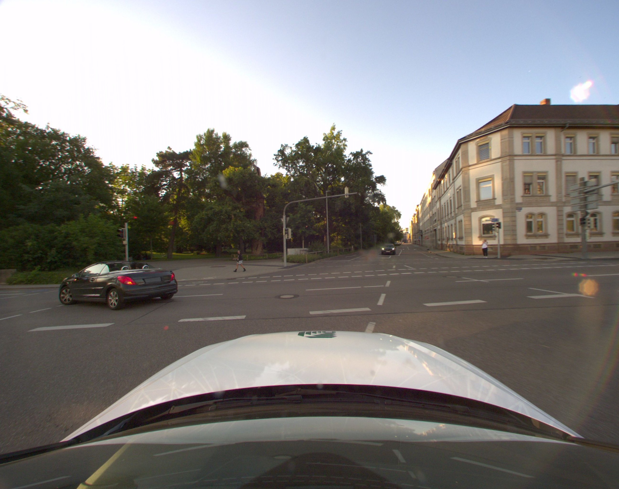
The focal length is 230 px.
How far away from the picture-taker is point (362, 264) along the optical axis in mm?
18462

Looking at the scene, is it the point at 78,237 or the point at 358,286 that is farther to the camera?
the point at 78,237

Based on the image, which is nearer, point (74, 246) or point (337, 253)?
point (74, 246)

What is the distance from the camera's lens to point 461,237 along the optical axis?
27.9 m

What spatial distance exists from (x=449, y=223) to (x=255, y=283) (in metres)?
33.8

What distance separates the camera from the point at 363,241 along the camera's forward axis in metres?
61.7

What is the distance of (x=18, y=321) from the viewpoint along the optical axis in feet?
19.4

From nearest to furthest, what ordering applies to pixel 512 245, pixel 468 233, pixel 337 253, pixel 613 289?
pixel 613 289 → pixel 512 245 → pixel 468 233 → pixel 337 253

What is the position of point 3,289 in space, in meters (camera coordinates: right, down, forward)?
(-16.52, 2.46, 12.32)

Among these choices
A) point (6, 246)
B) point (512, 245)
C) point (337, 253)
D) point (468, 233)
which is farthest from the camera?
point (337, 253)

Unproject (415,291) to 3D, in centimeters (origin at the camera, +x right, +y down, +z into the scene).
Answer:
(333, 157, 757)

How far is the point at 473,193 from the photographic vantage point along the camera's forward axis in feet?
78.9

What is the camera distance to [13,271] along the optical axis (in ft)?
43.8

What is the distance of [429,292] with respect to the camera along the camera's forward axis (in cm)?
735

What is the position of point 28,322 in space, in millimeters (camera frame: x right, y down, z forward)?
(-7129, 1950, 5775)

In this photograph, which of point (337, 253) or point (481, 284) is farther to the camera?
point (337, 253)

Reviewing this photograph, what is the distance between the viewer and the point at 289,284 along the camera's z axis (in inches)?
411

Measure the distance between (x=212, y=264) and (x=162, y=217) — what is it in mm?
13996

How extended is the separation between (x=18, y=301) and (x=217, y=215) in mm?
18076

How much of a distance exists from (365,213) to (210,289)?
1213 inches

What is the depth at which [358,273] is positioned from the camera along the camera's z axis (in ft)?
43.8

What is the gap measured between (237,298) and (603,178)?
3494 centimetres

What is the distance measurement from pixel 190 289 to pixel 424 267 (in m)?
13.4
